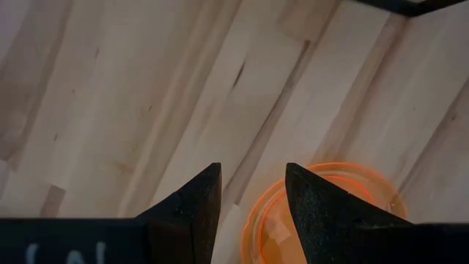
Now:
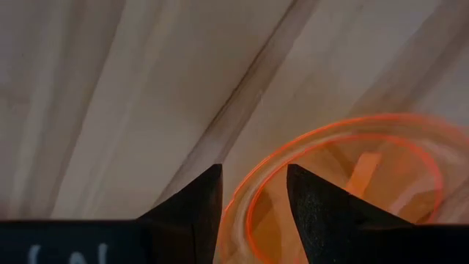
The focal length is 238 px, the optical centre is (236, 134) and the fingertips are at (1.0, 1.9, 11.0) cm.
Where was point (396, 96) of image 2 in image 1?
[336, 147]
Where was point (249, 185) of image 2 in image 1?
[258, 212]
